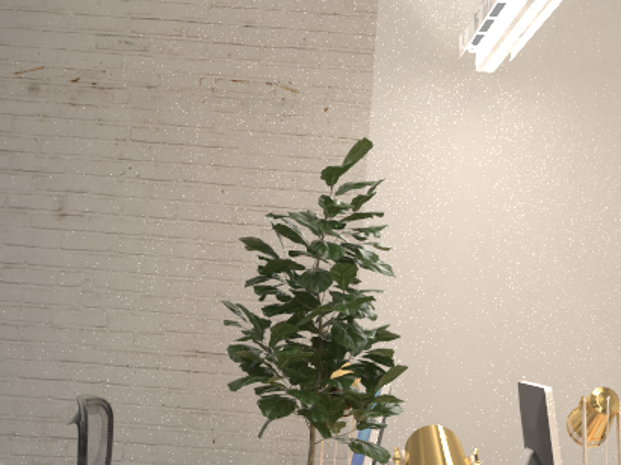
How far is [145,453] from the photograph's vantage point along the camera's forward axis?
5409 millimetres

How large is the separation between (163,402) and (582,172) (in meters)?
1.94

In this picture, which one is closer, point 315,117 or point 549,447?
point 549,447

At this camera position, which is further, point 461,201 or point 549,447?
point 461,201

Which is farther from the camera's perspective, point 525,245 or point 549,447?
point 525,245

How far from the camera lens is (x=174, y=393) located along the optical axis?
5426 mm

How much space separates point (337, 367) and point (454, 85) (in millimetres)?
2514

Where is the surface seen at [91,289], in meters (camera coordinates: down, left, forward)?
(0.23, 0.89, 5.45)

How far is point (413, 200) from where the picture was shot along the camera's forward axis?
5498 millimetres

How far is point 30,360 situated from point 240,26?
1.61 m

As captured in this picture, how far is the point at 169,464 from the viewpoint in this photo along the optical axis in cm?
541

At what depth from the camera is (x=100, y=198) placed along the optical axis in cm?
548

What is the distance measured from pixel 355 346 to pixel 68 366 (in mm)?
2597

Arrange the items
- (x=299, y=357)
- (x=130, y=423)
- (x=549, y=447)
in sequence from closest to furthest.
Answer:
(x=299, y=357), (x=549, y=447), (x=130, y=423)

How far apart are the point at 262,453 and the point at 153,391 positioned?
502 millimetres

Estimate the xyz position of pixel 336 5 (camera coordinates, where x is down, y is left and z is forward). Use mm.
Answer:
(-949, -107, 5551)

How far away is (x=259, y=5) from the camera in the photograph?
5544mm

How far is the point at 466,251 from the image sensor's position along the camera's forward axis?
5490 millimetres

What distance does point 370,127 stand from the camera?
552cm

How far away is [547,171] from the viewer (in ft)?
18.1

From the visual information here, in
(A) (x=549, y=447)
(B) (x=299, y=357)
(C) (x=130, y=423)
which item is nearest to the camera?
(B) (x=299, y=357)

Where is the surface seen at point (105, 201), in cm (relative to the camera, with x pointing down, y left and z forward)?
(-13, 84, 548)

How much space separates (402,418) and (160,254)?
3.87 feet
